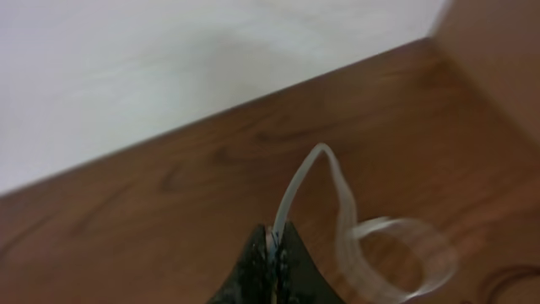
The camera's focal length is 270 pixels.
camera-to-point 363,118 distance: 462 mm
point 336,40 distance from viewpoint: 444 mm
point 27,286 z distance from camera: 360 mm
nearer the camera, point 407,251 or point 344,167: point 407,251
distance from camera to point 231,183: 417 mm
